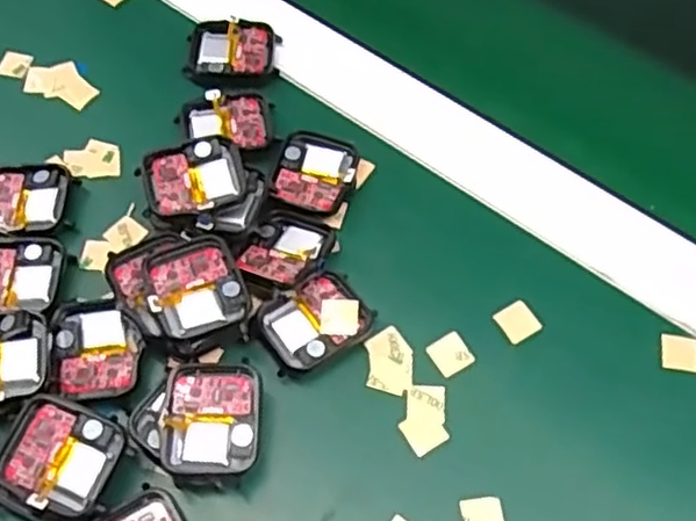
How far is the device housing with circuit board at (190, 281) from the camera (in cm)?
31.9
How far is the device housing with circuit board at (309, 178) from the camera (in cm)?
36.6
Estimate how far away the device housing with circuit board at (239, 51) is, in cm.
40.6
